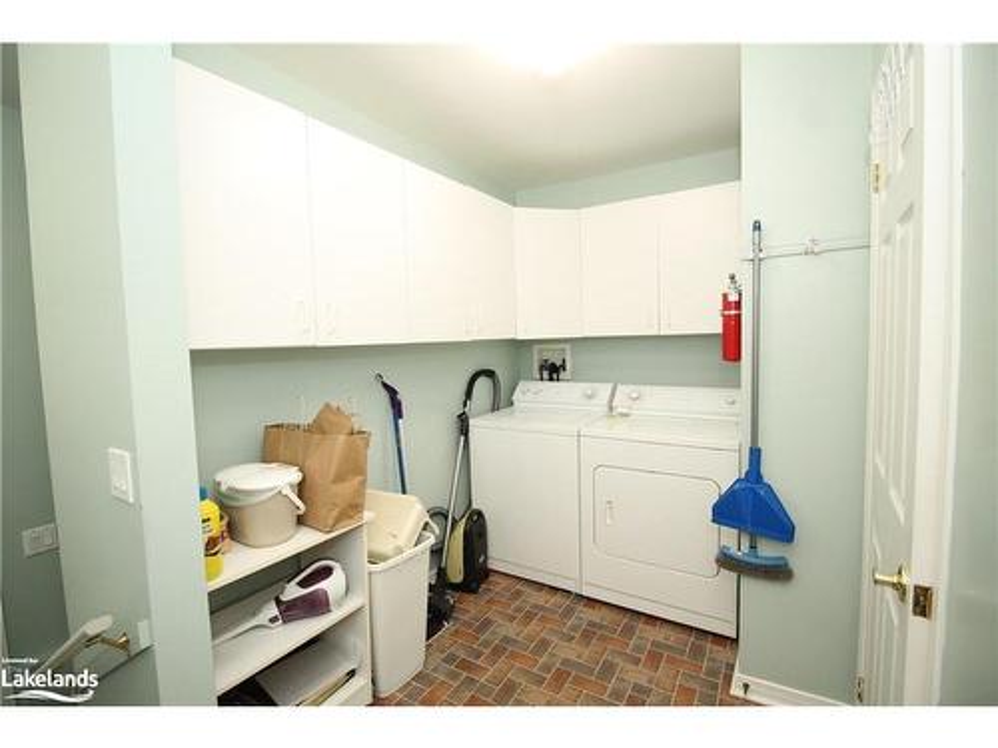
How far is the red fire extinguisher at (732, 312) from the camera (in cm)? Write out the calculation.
Opposite edges: (731, 273), (730, 363)
Physical size ≈ 38.8 cm
Apparent size = √((731 − 730)² + (363 − 273)²) = 90 px
Focal length ≈ 430 px
Distance = focal length × physical size ÷ apparent size = 430 × 38.8 ÷ 90 = 185.4 cm
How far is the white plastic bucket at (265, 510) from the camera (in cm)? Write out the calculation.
Opposite edges: (219, 506), (305, 506)
Physical size ≈ 28.5 cm
Apparent size = 305 − 219 = 86 px
Distance = focal length × physical size ÷ apparent size = 430 × 28.5 ÷ 86 = 142.5 cm
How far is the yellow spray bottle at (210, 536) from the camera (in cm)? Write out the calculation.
Opposite edges: (204, 488), (212, 581)
Physical size ≈ 27.5 cm
Apparent size = √((212 − 204)² + (581 − 488)²) = 93 px
Distance = focal length × physical size ÷ apparent size = 430 × 27.5 ÷ 93 = 127.2 cm
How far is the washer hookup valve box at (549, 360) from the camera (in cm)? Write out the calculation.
Opposite edges: (551, 344), (551, 381)
Physical size ≈ 27.8 cm
Apparent size = 381 − 344 = 37 px
Distance = focal length × physical size ÷ apparent size = 430 × 27.8 ÷ 37 = 323.1 cm
